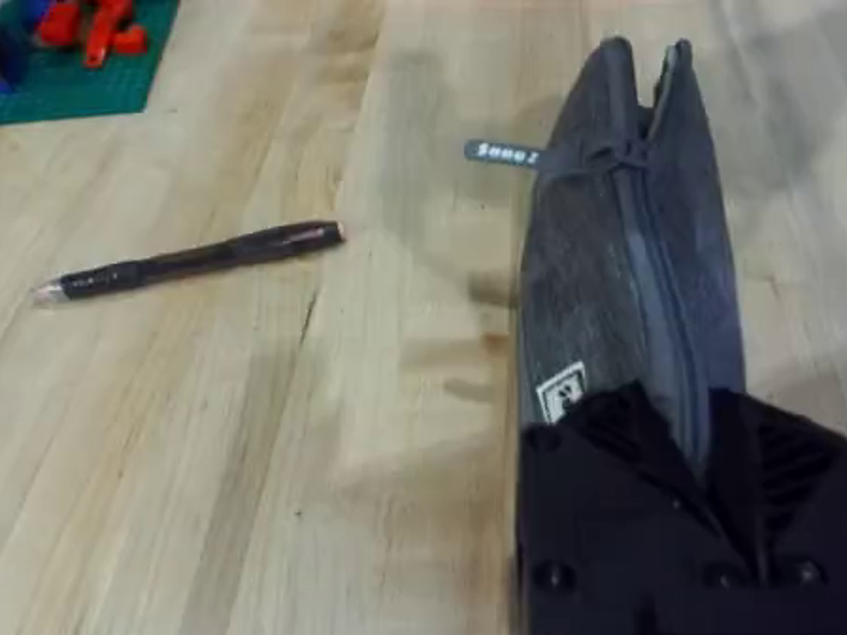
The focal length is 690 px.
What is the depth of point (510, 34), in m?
0.44
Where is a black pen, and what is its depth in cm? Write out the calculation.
Position in the image: (189, 262)
Endpoints: (35, 292), (342, 231)
Size in the image = sqrt((342 - 35)^2 + (292 - 231)^2) = 313 px
True size ≈ 14.5 cm
Depth = focal length * true size / size in the image = 690 * 14.5 / 313 = 32.0 cm
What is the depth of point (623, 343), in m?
0.20
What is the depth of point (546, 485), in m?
0.14
